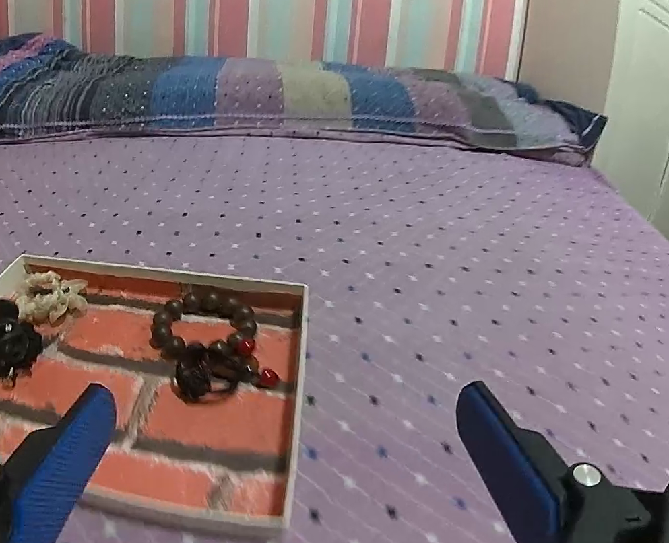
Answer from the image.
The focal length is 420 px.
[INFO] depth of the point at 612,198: 93.3 centimeters
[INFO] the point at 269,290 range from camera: 40.5 centimeters
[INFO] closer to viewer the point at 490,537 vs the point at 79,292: the point at 490,537
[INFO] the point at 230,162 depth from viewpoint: 77.7 centimeters
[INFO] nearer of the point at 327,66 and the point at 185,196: the point at 185,196
